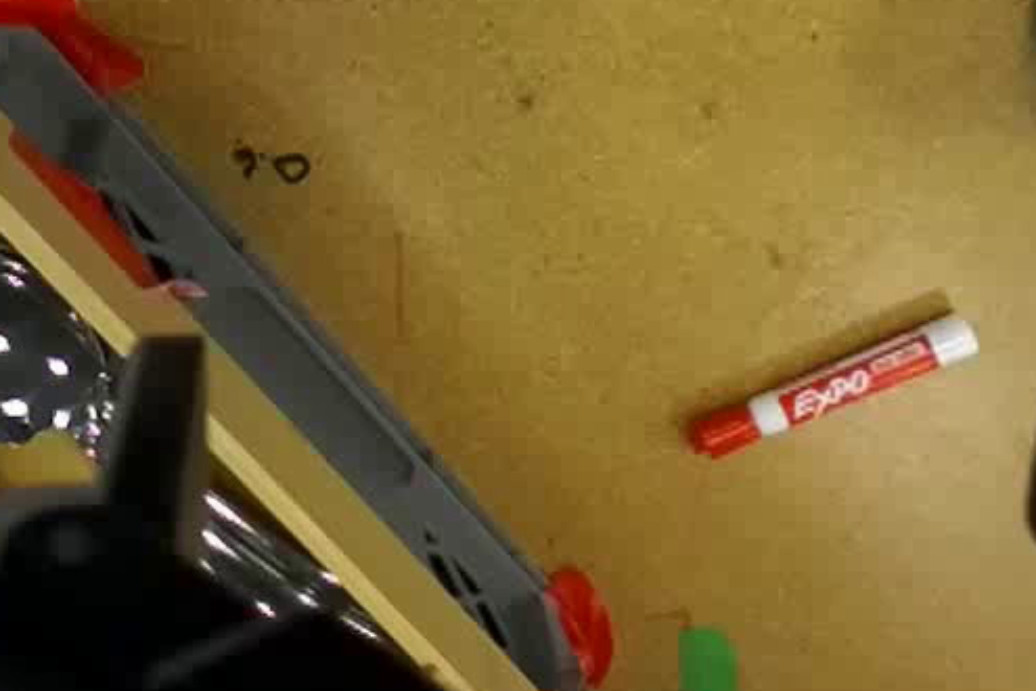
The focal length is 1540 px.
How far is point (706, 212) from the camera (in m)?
0.607
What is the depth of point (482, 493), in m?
0.663
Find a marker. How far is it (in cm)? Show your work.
Position in the image: (934, 346)
Endpoints: (693, 443), (971, 331)
Size in the image = √((971 − 693)² + (443 − 331)²) = 300 px
Real size ≈ 12.0 cm
Depth = focal length × real size ÷ size in the image = 1540 × 12.0 ÷ 300 = 61.6 cm
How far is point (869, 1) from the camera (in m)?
0.570
